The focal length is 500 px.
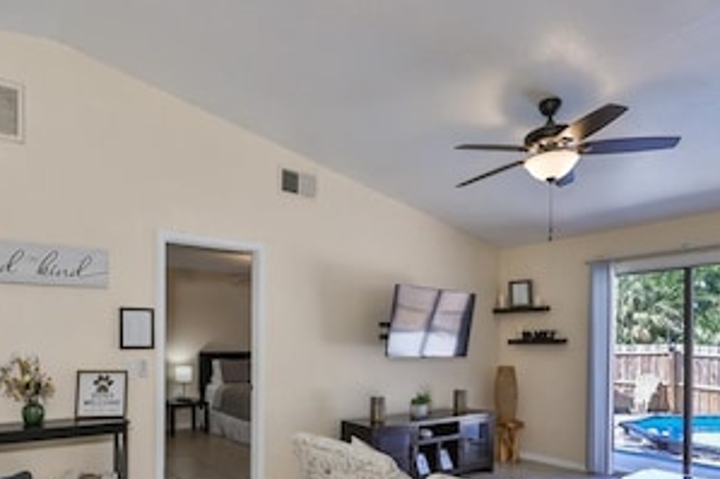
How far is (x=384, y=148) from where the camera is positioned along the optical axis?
431cm

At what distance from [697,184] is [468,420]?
2.74m

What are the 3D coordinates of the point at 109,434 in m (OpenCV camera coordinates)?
(-1.73, 1.35, 3.10)

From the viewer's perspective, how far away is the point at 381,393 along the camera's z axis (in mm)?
4907

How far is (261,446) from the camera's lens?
3.90 metres

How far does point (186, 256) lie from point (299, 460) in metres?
4.56

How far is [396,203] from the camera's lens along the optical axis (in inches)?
209

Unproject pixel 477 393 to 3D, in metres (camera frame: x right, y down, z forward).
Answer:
(1.36, 1.91, 5.89)

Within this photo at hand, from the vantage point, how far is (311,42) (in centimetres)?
318

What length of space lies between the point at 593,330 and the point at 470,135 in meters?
2.71

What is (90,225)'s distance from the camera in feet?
11.0

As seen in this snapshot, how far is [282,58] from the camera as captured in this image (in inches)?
132

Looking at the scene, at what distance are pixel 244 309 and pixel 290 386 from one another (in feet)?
13.7

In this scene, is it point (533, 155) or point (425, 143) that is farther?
point (425, 143)

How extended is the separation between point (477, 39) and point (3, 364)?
3.34 m

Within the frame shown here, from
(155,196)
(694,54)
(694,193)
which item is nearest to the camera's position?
(694,54)

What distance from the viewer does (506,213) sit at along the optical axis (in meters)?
5.33

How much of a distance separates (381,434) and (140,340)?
2.16 m

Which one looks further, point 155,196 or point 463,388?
point 463,388

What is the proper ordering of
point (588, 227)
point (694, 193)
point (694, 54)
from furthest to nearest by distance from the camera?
1. point (588, 227)
2. point (694, 193)
3. point (694, 54)

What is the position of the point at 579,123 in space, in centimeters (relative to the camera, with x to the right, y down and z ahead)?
(108, -52, 284)

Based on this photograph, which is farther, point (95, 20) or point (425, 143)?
point (425, 143)

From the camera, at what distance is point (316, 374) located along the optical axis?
4.40 metres
